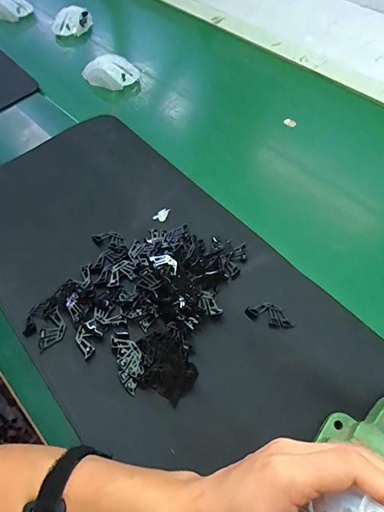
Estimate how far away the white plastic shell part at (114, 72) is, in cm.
67.8
